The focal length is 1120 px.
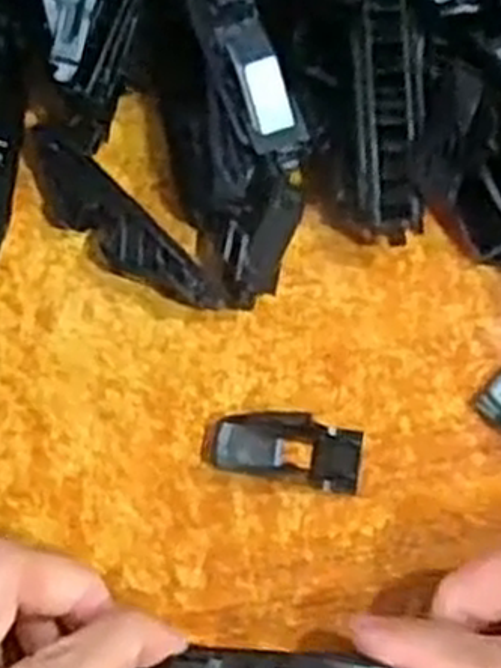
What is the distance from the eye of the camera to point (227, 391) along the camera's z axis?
0.331 m

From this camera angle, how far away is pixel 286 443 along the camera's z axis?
32.4 centimetres

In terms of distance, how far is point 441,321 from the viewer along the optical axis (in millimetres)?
337

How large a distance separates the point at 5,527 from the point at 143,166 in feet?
0.395

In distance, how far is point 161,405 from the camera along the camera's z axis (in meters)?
0.330

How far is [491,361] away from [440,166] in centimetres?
6.0

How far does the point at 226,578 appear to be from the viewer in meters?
0.311

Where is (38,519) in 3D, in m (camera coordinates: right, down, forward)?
(-0.060, 0.052, 0.319)

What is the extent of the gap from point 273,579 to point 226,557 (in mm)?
14

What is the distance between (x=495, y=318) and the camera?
0.336 meters

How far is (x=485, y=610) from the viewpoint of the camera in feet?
0.914

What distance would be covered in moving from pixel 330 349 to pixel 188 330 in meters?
0.043

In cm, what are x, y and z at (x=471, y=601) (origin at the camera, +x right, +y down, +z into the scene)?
(5.4, 6.5, 28.0)

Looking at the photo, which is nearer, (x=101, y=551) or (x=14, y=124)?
(x=101, y=551)

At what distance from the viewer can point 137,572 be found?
31.3cm

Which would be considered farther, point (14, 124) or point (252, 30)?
point (14, 124)

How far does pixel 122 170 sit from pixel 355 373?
100 millimetres

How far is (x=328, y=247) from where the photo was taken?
13.62 inches

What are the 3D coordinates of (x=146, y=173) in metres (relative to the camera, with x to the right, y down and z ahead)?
(-0.034, -0.052, 0.358)

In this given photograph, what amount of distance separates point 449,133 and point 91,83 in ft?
0.356
